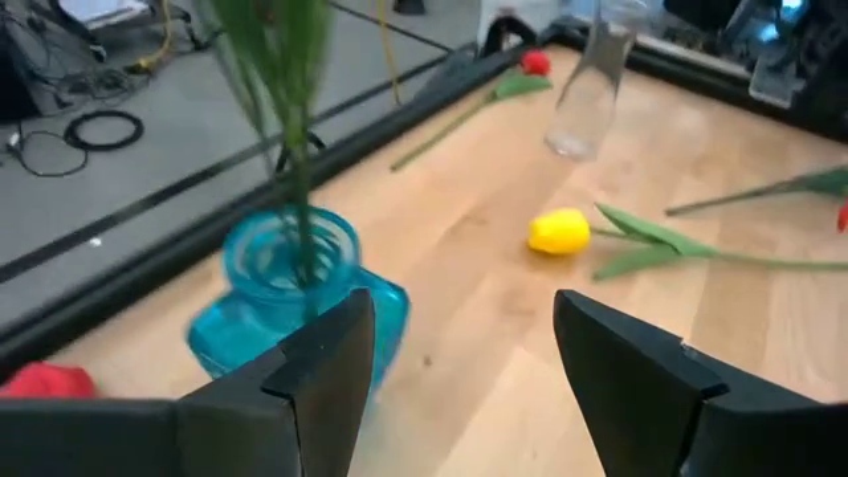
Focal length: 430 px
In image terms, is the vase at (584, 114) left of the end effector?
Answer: no
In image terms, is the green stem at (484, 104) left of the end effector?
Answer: no
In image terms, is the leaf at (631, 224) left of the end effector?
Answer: no
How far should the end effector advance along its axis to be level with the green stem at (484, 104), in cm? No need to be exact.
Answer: Still 44 cm.
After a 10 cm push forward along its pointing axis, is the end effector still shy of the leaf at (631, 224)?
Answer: yes
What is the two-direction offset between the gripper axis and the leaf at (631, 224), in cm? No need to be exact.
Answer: Move the gripper 16 cm to the right and 5 cm down.
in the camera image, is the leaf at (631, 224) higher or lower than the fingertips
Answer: In the camera image, the leaf at (631, 224) appears higher than the fingertips.
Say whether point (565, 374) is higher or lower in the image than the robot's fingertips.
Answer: In the image, point (565, 374) appears lower than the robot's fingertips.
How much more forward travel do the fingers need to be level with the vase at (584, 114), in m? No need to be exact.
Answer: Close to 0.34 m.
